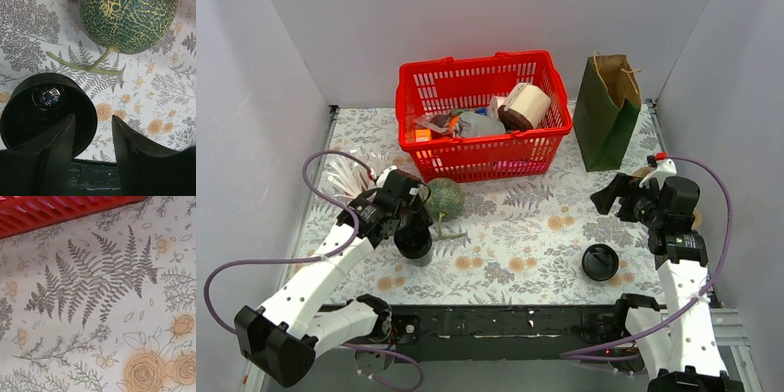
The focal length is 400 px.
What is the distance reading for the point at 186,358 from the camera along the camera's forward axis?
330 mm

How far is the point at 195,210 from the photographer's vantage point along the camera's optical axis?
37.0 centimetres

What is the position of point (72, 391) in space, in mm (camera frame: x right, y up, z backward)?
(-24, -95, -382)

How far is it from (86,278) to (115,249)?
4.2 centimetres

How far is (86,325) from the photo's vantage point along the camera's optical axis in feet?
1.301

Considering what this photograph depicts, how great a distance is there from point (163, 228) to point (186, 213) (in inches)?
1.00

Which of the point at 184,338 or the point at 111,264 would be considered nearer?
the point at 184,338

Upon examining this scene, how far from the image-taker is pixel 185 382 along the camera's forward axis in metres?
0.324

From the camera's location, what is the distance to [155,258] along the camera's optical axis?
1.238ft

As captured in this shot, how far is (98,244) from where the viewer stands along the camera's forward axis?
1.373ft

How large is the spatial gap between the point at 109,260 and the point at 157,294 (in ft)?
0.218

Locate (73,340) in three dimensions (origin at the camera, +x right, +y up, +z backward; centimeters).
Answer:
(-2.4, -4.7, -39.9)

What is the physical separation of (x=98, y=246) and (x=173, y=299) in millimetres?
106

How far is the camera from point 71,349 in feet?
1.304

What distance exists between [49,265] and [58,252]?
0.017 metres

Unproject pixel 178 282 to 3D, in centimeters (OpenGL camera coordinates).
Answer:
(7.3, 1.1, -35.7)

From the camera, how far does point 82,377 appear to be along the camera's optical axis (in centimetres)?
38.0

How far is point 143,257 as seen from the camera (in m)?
0.385

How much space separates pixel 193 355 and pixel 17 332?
20.3 cm
